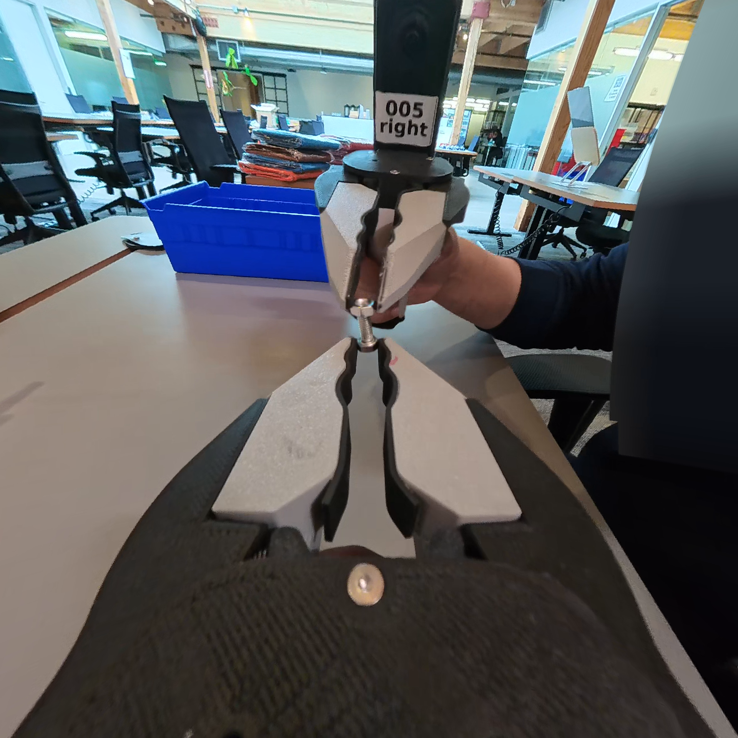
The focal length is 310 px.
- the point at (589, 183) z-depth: 2.43 m
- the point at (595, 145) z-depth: 2.01 m
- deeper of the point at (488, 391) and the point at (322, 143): the point at (322, 143)
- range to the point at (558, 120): 3.39 m
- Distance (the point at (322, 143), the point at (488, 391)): 1.68 m
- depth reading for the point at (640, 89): 4.14 m
